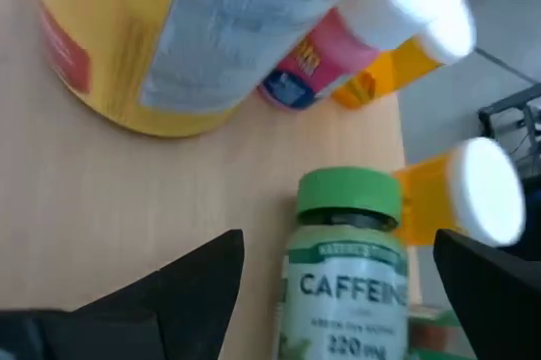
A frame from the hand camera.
The along-axis distance from the fingertips to the white cap at (x=483, y=176) works out to 23 millimeters.
To bring the tool in line with the white cap at (x=483, y=176), nudge it right.
From the hand camera's perspective, the white cap at (x=483, y=176) is offset from the gripper centerline by 15 millimeters up.
The alignment correction needed for the bottle at (x=344, y=299) in the tool frame is 1 millimeter right and 14 millimeters down.
